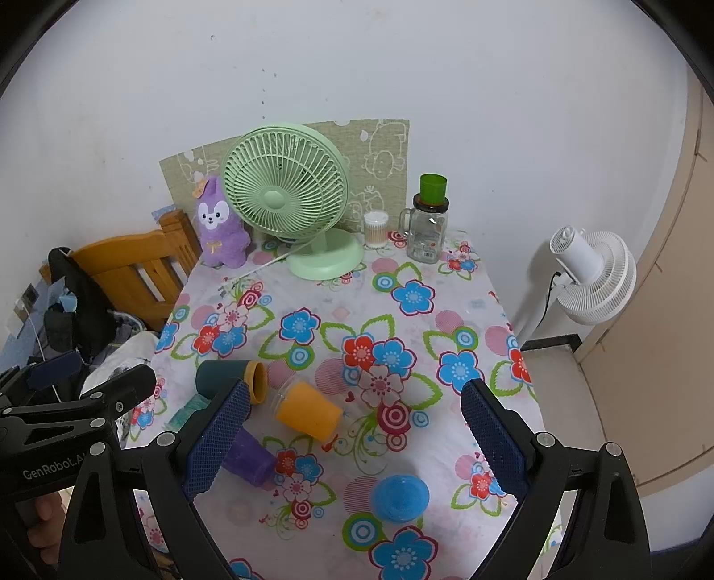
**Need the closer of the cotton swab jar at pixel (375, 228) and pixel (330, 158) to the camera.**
Pixel (330, 158)

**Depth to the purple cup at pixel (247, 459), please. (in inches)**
Roughly 11.2 in

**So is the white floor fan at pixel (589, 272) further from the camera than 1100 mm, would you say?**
Nope

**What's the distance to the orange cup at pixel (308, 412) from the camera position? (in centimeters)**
Roughly 32.5 cm

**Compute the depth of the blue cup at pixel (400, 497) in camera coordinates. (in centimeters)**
Roughly 23.5 cm

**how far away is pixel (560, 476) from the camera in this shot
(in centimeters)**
Roughly 4.9 cm

